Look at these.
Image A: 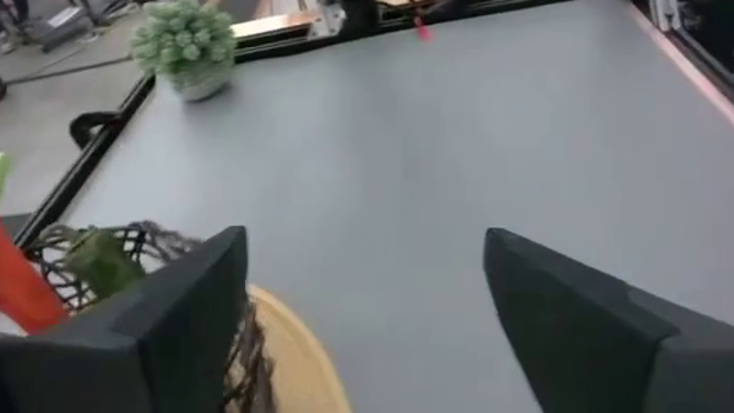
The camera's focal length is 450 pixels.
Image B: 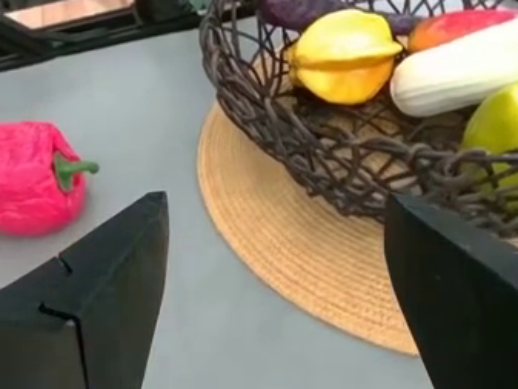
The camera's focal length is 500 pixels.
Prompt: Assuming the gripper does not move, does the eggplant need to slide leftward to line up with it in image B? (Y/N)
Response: Y

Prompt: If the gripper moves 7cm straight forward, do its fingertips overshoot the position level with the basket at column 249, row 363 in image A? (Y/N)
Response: N

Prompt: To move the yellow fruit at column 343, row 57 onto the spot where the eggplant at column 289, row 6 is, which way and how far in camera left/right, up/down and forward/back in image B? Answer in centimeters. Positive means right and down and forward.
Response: (-3.7, -4.1, 1.8)

